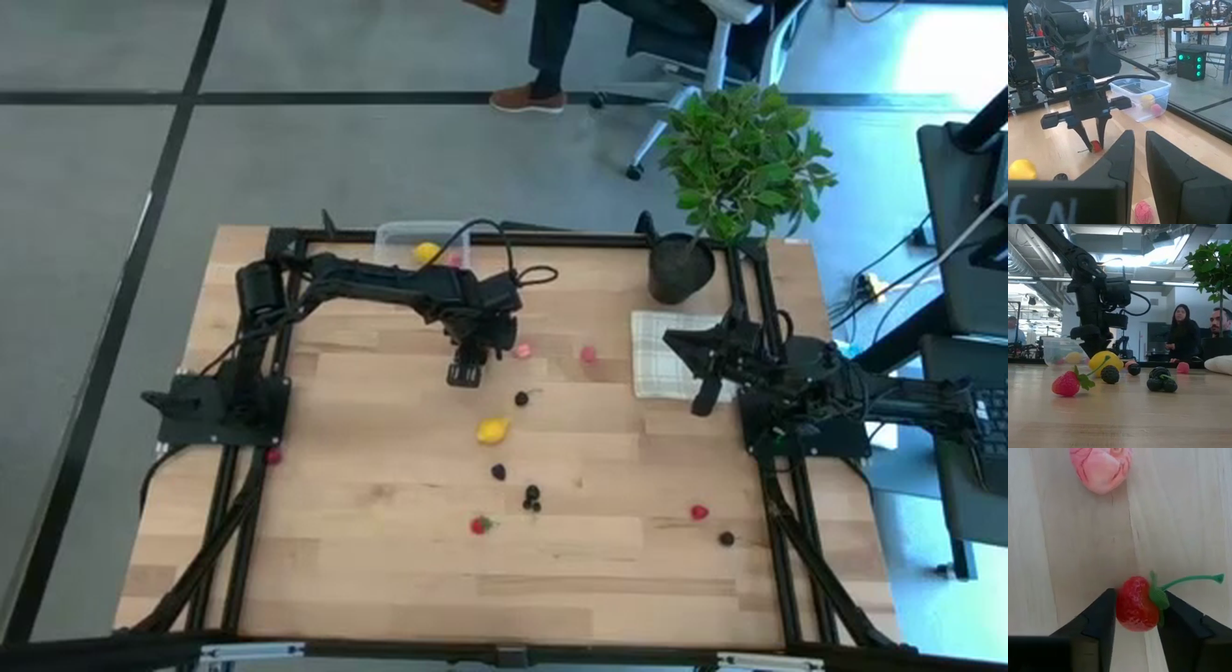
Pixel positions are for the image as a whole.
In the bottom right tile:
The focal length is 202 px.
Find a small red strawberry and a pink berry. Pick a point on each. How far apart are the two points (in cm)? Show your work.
Small red strawberry: pixel (1136, 603), depth ≈ 8.9 cm
Pink berry: pixel (1101, 466), depth ≈ 8.5 cm
Difference in the image plane ≈ 6.1 cm
Depth difference = 8.9 - 8.5 = 0.4 cm
Distance = √(difference in the image plane² + depth difference²) = √(6.1² + 0.4²) = 6.1 cm
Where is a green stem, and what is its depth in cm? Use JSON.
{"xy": [1190, 579], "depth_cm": 9.8}
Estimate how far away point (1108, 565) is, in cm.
10.0
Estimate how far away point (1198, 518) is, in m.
0.095
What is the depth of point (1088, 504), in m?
0.099
